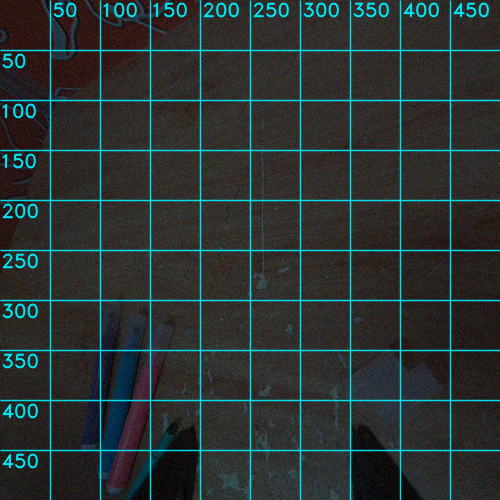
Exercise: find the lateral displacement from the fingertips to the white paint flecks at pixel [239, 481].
0.022 m to the left
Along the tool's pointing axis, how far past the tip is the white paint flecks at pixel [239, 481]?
0.066 m
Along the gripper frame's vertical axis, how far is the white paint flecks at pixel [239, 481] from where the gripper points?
0.131 m down
